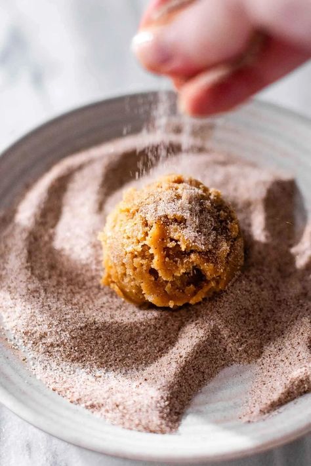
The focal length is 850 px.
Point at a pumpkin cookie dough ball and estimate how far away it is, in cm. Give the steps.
Location: (170, 243)
Edge pixels: (103, 263), (237, 223)
Span in the image = sqrt((237 - 103)^2 + (263 - 223)^2) = 140 px
Physical span: about 4.0 cm
Depth = focal length * physical span / span in the image = 850 * 4.0 / 140 = 24.3 cm
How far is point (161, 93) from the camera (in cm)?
30.8
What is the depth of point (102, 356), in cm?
23.6
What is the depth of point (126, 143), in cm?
29.9
